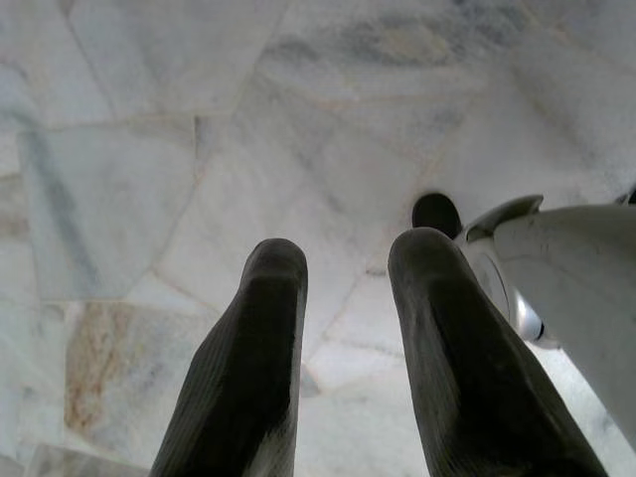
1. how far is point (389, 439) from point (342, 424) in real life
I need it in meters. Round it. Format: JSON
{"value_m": 0.08}
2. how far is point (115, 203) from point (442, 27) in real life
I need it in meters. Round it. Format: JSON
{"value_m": 0.61}
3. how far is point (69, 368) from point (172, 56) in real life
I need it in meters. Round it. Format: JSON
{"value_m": 0.61}
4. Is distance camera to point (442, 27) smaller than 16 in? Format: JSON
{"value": false}
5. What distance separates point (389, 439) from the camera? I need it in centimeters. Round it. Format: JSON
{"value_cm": 68}
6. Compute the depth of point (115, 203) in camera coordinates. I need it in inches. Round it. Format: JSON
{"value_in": 28}
